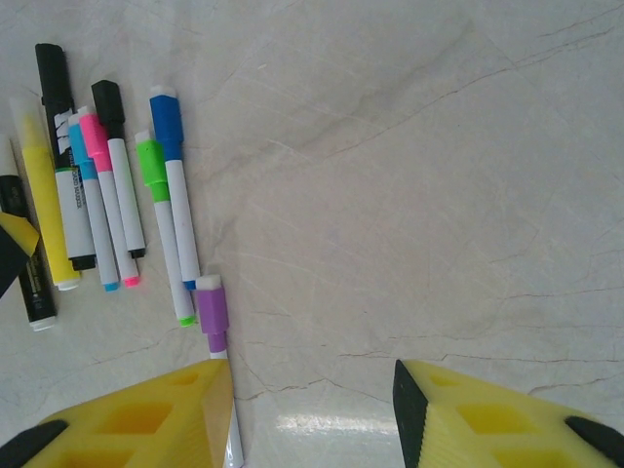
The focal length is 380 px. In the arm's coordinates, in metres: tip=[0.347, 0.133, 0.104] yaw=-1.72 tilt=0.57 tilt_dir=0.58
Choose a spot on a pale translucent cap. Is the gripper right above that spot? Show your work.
Pale translucent cap: pixel (24, 109)
Going straight down, the gripper lands at: (390, 301)
Gap right in the picture ≈ -0.260 m
Gap up in the picture ≈ 0.120 m
Picture right, in the arm's axes = (cos(yaw), sin(yaw)) = (cos(-1.72), sin(-1.72)) = (-0.149, -0.989)
Picture up, in the arm's axes = (-sin(yaw), cos(yaw)) = (0.989, -0.149)
Move = gap right × picture right + gap up × picture up = -0.260 × (-0.149, -0.989) + 0.120 × (0.989, -0.149) = (0.157, 0.239) m
Goal = tip + move = (0.347, 0.133) + (0.157, 0.239) = (0.504, 0.372) m
Length of the move = √(0.157² + 0.239²) = 0.286 m
Lined up (within 0.02 m)? 0.286 ≥ 0.02, so no
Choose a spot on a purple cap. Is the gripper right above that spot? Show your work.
Purple cap: pixel (209, 292)
Going straight down, the gripper lands at: (390, 301)
Gap right in the picture ≈ -0.097 m
Gap up in the picture ≈ -0.001 m
Picture right, in the arm's axes = (cos(yaw), sin(yaw)) = (cos(-1.72), sin(-1.72)) = (-0.149, -0.989)
Picture up, in the arm's axes = (-sin(yaw), cos(yaw)) = (0.989, -0.149)
Move = gap right × picture right + gap up × picture up = -0.097 × (-0.149, -0.989) + (-0.001) × (0.989, -0.149) = (0.013, 0.096) m
Goal = tip + move = (0.347, 0.133) + (0.013, 0.096) = (0.360, 0.229) m
Length of the move = √(0.013² + 0.096²) = 0.097 m
Lined up (within 0.02 m)? 0.097 ≥ 0.02, so no
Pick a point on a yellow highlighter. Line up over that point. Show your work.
Yellow highlighter: pixel (35, 151)
Going straight down, the gripper lands at: (390, 301)
Gap right in the picture ≈ -0.239 m
Gap up in the picture ≈ 0.087 m
Picture right, in the arm's axes = (cos(yaw), sin(yaw)) = (cos(-1.72), sin(-1.72)) = (-0.149, -0.989)
Picture up, in the arm's axes = (-sin(yaw), cos(yaw)) = (0.989, -0.149)
Move = gap right × picture right + gap up × picture up = -0.239 × (-0.149, -0.989) + 0.087 × (0.989, -0.149) = (0.122, 0.223) m
Goal = tip + move = (0.347, 0.133) + (0.122, 0.223) = (0.469, 0.356) m
Length of the move = √(0.122² + 0.223²) = 0.254 m
Lined up before the move (within 0.02 m)? 0.254 ≥ 0.02, so no
